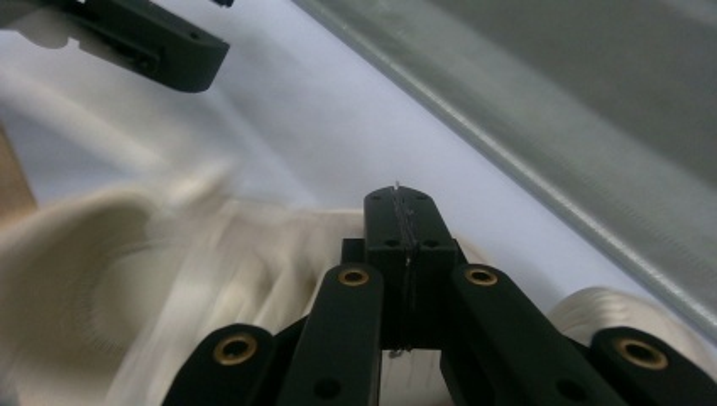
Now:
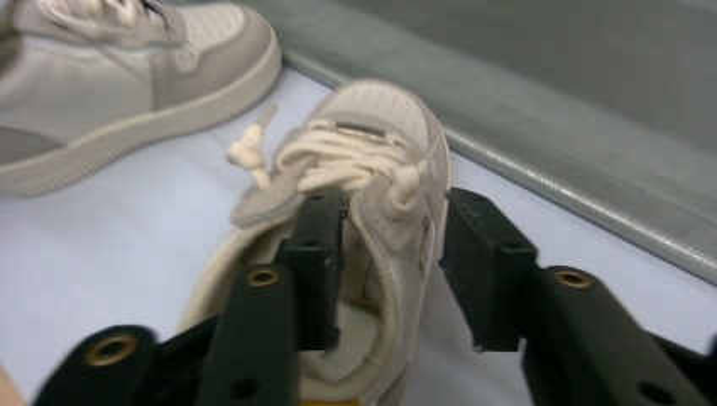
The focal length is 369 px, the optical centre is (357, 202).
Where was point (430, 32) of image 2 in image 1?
[612, 114]
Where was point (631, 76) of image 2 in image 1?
out of view
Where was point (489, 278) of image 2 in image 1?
on the gripper
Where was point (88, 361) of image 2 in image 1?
on the gripper
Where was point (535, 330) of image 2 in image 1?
on the gripper
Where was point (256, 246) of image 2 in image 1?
on the gripper
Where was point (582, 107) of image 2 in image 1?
out of view
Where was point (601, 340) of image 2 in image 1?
on the gripper
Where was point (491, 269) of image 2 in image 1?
on the gripper
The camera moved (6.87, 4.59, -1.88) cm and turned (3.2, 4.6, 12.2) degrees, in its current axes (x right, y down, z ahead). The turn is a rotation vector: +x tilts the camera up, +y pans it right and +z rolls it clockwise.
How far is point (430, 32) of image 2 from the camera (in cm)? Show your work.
In image 1: (612, 114)
Lens distortion: small
Corrected for the turn = (612, 114) rotated by (-3.2, -4.6, -12.2) degrees = (547, 94)
Shift in x = 547 - 430 = 117 px
Pixels from centre = 547 - 357 = 190 px
Depth = (focal length × move right - pixels from centre × move ahead) / shift = (369 × 6.87 - 190 × (-1.88)) / 117 = (2535.03 - (-357.2)) / 117 = 2892.23 / 117 = 24.7 cm
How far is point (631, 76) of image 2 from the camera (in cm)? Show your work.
In image 1: out of view, so can't triangulate
Estimated depth ≈ 21.3 cm
